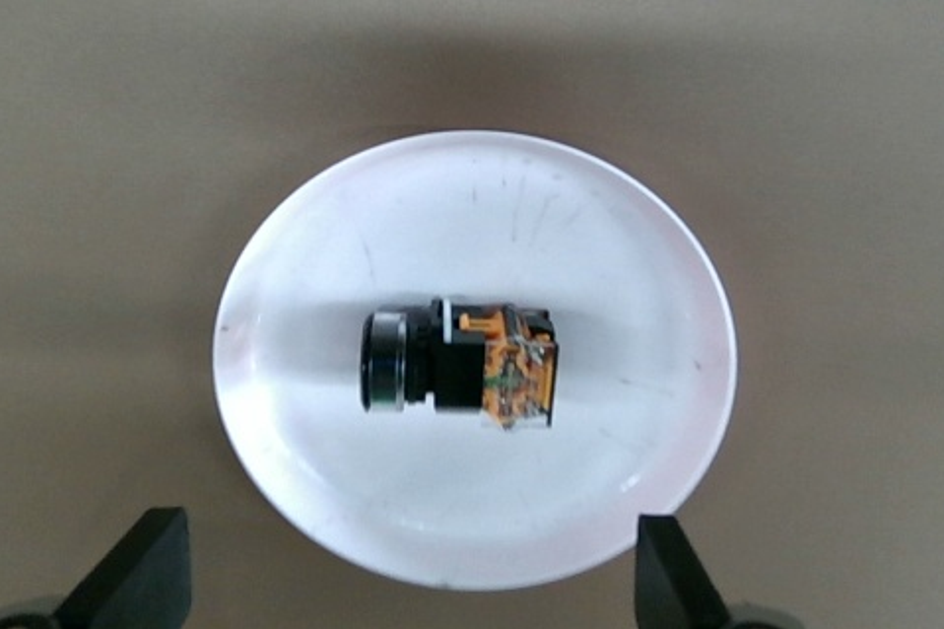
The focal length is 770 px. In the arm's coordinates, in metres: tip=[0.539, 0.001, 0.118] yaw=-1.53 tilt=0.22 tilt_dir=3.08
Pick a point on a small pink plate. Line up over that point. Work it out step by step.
Small pink plate: at (602, 251)
Where the gripper would land: (441, 336)
Gap right in the image ~ 0.056 m
Gap up in the image ~ 0.021 m
Image right, in the arm's axes = (cos(yaw), sin(yaw)) = (cos(-1.53), sin(-1.53)) = (0.041, -0.999)
Image up, in the arm's axes = (-sin(yaw), cos(yaw)) = (0.999, 0.041)
Move = gap right * image right + gap up * image up = 0.056 * (0.041, -0.999) + 0.021 * (0.999, 0.041) = (0.023, -0.055) m
Goal = tip + move = (0.539, 0.001) + (0.023, -0.055) = (0.562, -0.054) m
Length of the move = sqrt(0.023**2 + (-0.055)**2) = 0.060 m
Lined up to begin with (within 0.02 m)? 0.060 >= 0.02, so no
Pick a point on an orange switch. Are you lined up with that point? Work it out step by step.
Orange switch: at (454, 361)
Where the gripper would land: (441, 336)
Gap right in the image ~ 0.004 m
Gap up in the image ~ -0.008 m
Image right, in the arm's axes = (cos(yaw), sin(yaw)) = (cos(-1.53), sin(-1.53)) = (0.041, -0.999)
Image up, in the arm's axes = (-sin(yaw), cos(yaw)) = (0.999, 0.041)
Move = gap right * image right + gap up * image up = 0.004 * (0.041, -0.999) + (-0.008) * (0.999, 0.041) = (-0.008, -0.004) m
Goal = tip + move = (0.539, 0.001) + (-0.008, -0.004) = (0.531, -0.003) m
Length of the move = sqrt((-0.008)**2 + (-0.004)**2) = 0.009 m
Lined up (within 0.02 m)? 0.009 < 0.02, so yes
